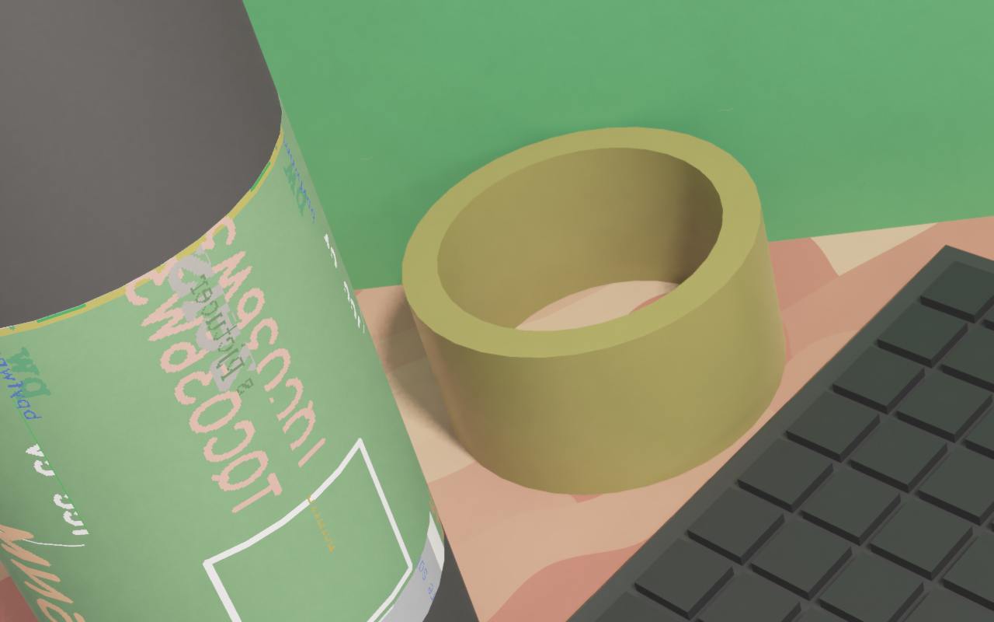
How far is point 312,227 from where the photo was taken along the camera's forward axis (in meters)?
0.319

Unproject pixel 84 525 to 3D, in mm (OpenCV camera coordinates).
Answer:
(-75, 39, 312)

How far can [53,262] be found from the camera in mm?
276

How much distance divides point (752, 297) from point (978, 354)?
0.186 feet

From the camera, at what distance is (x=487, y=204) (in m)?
0.473

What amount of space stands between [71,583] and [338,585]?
0.052m

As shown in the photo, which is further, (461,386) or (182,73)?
(461,386)

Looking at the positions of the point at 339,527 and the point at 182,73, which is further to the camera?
the point at 339,527

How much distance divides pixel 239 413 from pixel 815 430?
16.3 cm

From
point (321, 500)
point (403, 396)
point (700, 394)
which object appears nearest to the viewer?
point (321, 500)

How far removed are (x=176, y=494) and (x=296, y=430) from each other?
0.082ft

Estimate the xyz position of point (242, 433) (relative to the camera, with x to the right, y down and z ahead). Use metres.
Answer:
(-0.046, 0.022, 0.309)

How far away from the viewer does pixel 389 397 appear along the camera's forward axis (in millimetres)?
356

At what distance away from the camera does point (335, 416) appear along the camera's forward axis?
12.90 inches

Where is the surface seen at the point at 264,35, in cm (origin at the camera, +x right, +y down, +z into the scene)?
(-6.5, -7.6, 47.4)

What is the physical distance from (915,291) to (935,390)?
0.137ft

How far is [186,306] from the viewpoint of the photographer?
0.956 ft

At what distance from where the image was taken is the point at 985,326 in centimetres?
43.0

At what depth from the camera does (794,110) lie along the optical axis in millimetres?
470

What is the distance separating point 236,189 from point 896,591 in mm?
173

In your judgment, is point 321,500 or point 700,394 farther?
point 700,394

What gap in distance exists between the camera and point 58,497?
30.8 cm

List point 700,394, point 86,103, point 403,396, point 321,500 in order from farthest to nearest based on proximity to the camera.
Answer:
1. point 403,396
2. point 700,394
3. point 321,500
4. point 86,103
